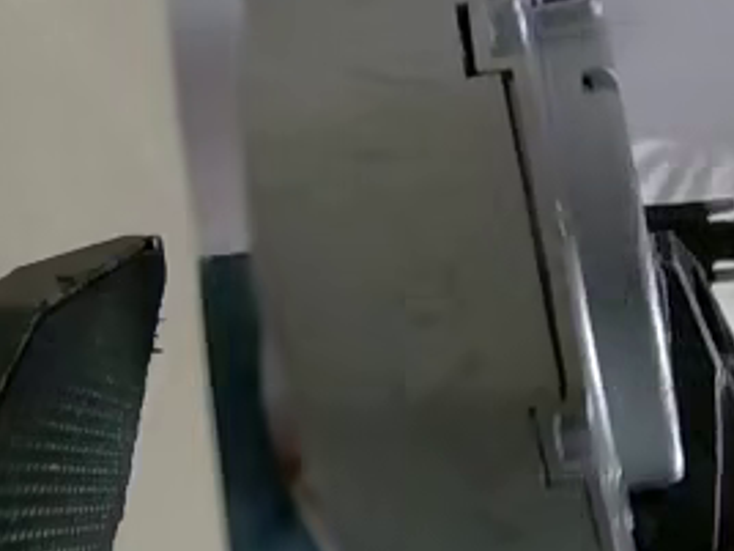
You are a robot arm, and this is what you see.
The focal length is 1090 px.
**Question:** Depth reading at the spot at (45, 544) (inches)?
**Answer:** 3.0

**Question:** Depth reading at the spot at (560, 546) (inches)?
**Answer:** 4.0

**Question:** Depth reading at the spot at (398, 6) (inches)?
**Answer:** 3.8

**Question:** Depth reading at the spot at (313, 379) (inches)?
**Answer:** 3.8

